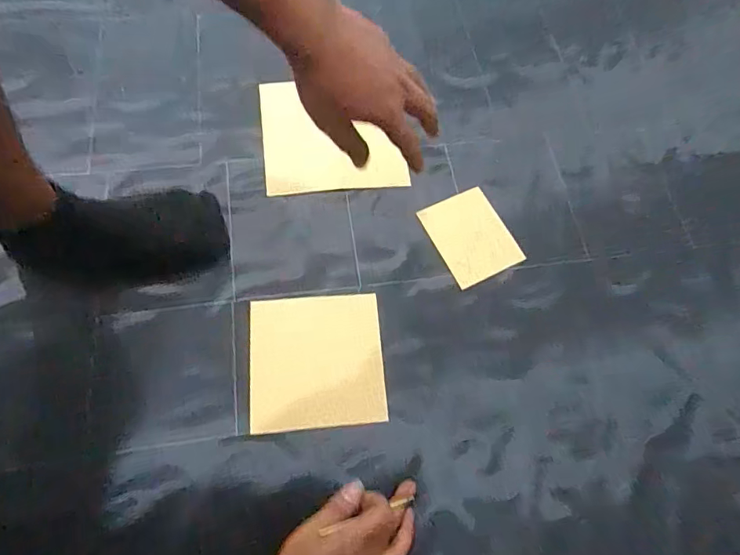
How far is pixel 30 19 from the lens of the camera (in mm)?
730

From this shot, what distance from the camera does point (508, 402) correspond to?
2.046ft

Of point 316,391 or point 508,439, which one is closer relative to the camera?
point 316,391

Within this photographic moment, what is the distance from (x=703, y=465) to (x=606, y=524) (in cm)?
14.2

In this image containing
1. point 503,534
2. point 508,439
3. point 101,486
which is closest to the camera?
point 101,486

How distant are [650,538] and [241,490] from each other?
0.456m

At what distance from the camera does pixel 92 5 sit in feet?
2.427

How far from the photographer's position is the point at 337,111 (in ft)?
1.173

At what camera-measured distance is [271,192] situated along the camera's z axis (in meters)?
0.618

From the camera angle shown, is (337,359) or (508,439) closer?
(337,359)

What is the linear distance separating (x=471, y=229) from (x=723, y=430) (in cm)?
39.1

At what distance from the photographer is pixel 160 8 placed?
2.502 feet

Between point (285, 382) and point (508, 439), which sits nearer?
point (285, 382)

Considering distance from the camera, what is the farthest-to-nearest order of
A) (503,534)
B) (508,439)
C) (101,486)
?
1. (508,439)
2. (503,534)
3. (101,486)

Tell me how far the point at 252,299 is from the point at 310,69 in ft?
0.990

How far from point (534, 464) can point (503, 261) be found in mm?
256

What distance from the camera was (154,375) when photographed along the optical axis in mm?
536

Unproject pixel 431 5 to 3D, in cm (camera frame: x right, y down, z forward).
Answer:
(11.0, -48.6, 83.5)

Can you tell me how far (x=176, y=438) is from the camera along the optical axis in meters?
0.498

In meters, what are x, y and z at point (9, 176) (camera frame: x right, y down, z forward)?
(-0.275, -0.077, 0.356)

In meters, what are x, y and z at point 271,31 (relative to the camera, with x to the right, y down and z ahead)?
(-0.065, -0.162, 0.309)

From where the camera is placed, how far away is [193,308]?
1.838ft

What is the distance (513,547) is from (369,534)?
0.685 feet
